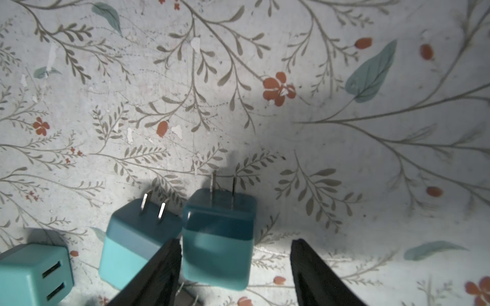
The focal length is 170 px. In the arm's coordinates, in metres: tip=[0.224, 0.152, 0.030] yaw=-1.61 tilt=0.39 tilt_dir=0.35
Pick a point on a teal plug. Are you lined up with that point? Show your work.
Teal plug: pixel (36, 277)
Spot straight below the gripper: (239, 248)
Gap right in the picture ≈ -0.151 m
Gap up in the picture ≈ -0.040 m
Picture right, in the arm's axes = (cos(yaw), sin(yaw)) = (cos(-1.61), sin(-1.61)) = (-0.039, -0.999)
Picture up, in the arm's axes = (-sin(yaw), cos(yaw)) = (0.999, -0.039)
Move = gap right · picture right + gap up · picture up = -0.151 · (-0.039, -0.999) + (-0.040) · (0.999, -0.039) = (-0.034, 0.152) m
Goal = tip + move = (0.224, 0.152) + (-0.034, 0.152) = (0.190, 0.304) m
Length of the move = √((-0.034)² + 0.152²) = 0.156 m
Lined up (within 0.02 m)? 0.156 ≥ 0.02, so no
